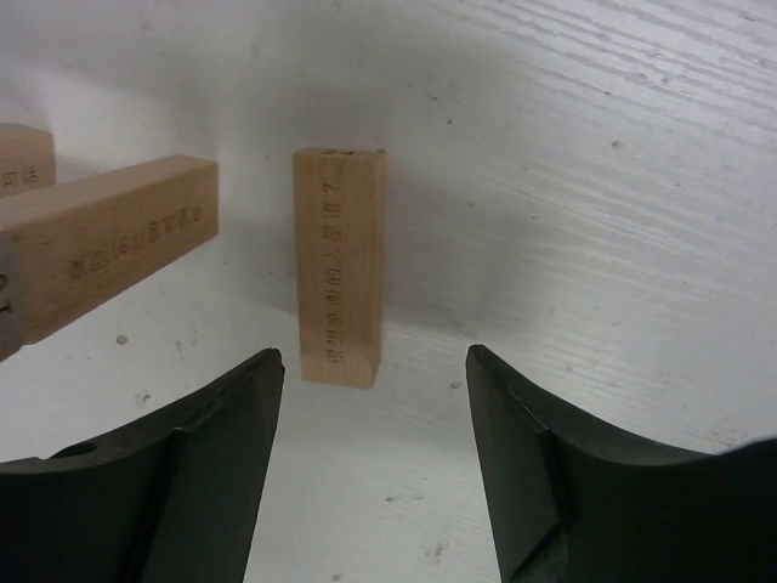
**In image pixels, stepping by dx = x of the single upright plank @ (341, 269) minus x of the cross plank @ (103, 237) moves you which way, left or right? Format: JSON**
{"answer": "right"}

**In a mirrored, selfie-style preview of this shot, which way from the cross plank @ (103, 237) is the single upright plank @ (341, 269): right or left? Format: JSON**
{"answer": "left"}

